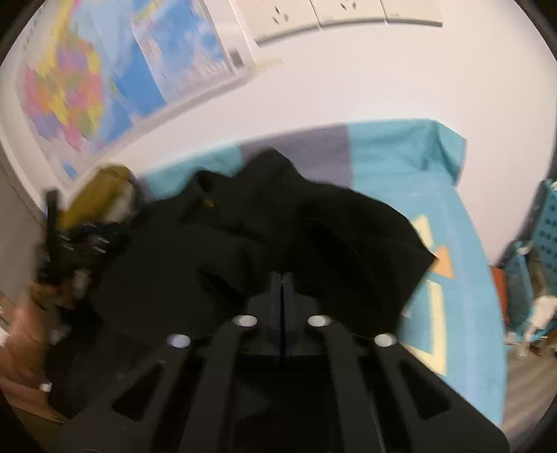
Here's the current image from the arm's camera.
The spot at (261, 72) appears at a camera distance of 238 millimeters.
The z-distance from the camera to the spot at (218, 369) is 53 millimeters.
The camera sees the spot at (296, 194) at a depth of 206 millimeters.
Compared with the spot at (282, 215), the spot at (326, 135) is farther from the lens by 83 millimeters.
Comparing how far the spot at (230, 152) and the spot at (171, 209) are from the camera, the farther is the spot at (230, 152).
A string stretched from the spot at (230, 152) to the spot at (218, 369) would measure 329 millimeters.
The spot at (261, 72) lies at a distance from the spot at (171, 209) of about 229 millimeters.
